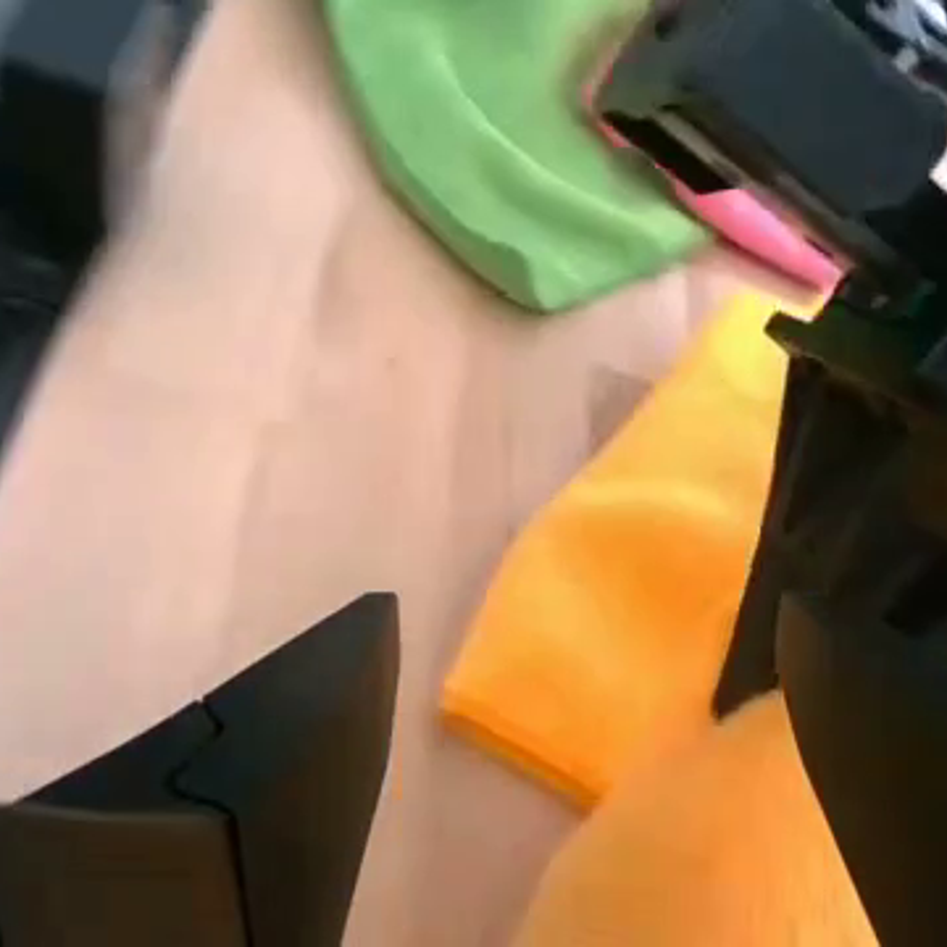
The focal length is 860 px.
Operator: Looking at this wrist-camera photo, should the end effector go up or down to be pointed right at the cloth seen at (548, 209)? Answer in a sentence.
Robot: It has to go up to point at the cloth seen at (548, 209).
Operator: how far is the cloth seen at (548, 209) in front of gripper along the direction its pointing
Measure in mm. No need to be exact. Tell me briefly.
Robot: 226 mm from the fingertips.
